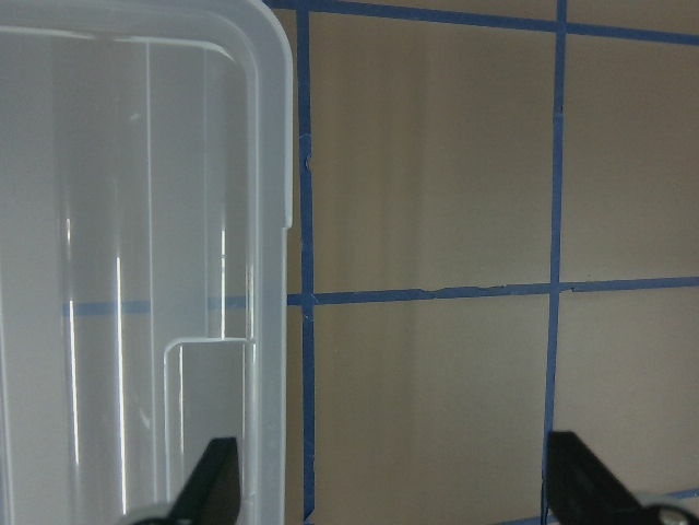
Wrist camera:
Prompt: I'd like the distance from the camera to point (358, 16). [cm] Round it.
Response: 41 cm

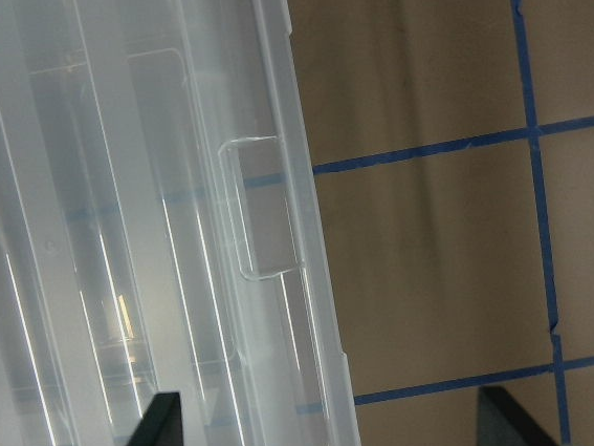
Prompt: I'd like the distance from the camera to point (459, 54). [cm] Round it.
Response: 46 cm

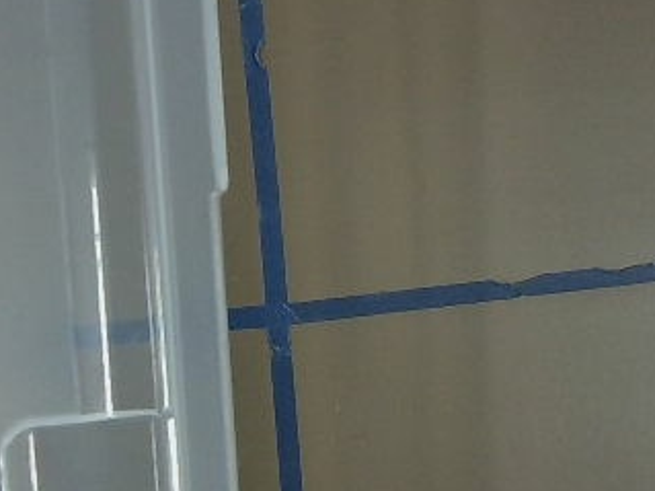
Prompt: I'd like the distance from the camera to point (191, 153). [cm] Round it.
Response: 22 cm

